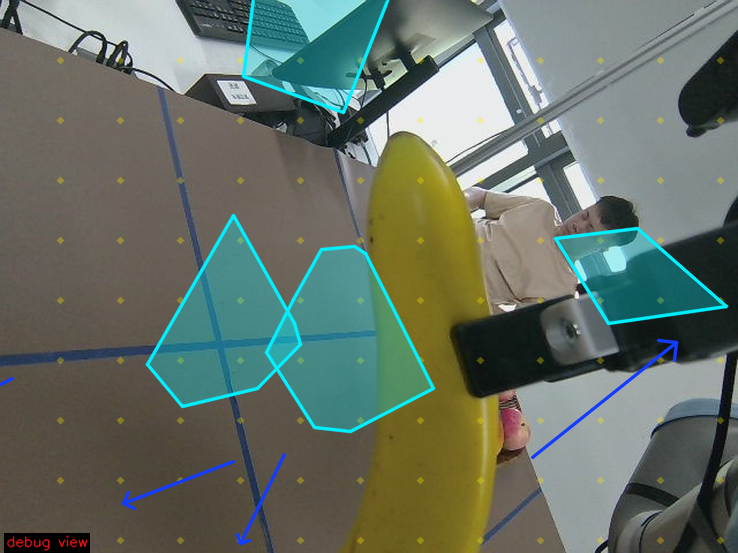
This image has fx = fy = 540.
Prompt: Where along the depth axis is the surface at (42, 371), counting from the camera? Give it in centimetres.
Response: approximately 50.0 cm

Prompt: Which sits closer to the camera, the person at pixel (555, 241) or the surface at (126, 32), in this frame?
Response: the surface at (126, 32)

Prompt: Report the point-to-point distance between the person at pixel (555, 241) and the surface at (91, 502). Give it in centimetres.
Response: approximately 191.4 cm

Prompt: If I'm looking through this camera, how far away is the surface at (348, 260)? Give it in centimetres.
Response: approximately 99.1 cm

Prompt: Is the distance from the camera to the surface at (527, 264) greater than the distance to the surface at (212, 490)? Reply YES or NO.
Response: YES

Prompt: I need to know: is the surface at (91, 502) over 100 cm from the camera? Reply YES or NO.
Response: NO

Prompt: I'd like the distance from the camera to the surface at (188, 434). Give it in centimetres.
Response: approximately 59.3 cm

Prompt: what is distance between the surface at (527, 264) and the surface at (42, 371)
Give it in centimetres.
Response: approximately 185.8 cm

